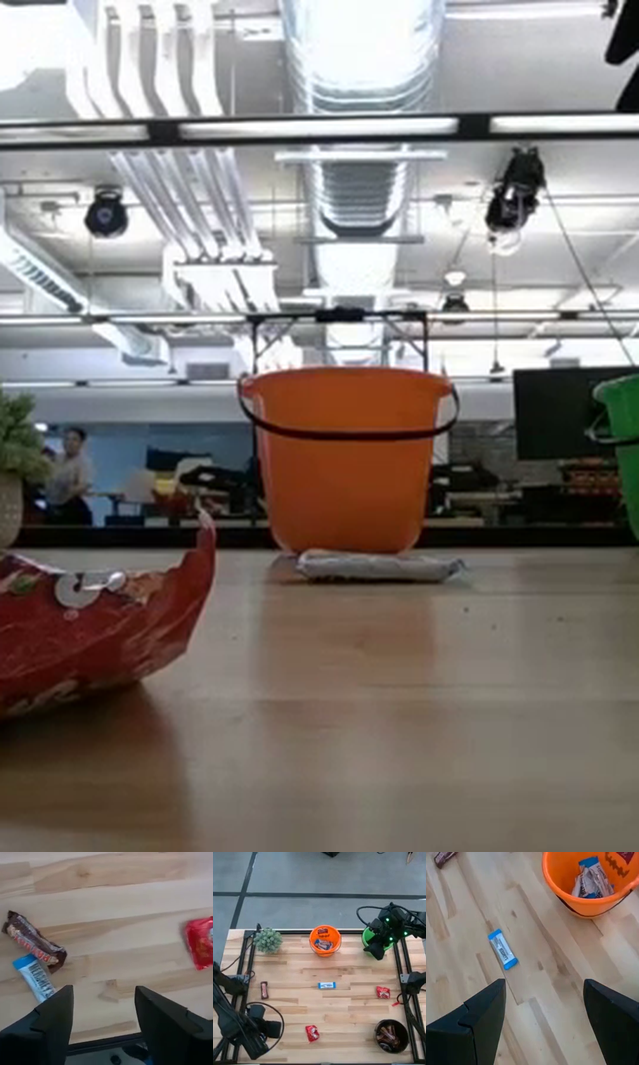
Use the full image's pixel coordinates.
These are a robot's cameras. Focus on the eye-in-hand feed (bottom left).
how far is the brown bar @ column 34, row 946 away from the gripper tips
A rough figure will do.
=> The gap is 7 in.
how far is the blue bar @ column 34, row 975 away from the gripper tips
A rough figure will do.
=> The gap is 7 in.
